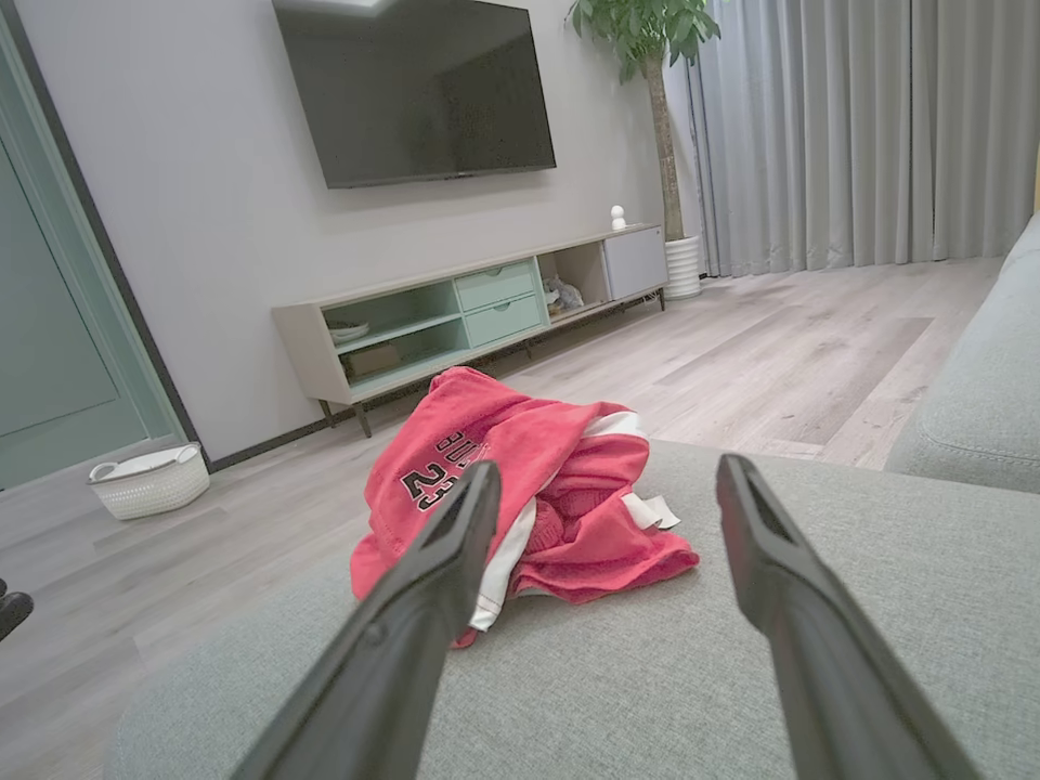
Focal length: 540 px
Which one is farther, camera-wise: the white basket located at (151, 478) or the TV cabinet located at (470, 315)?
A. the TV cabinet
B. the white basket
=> A
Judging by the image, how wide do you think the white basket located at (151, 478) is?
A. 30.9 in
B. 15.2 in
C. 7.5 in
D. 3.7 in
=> C
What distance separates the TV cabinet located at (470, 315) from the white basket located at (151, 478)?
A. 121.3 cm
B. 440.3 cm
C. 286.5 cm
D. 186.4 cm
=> A
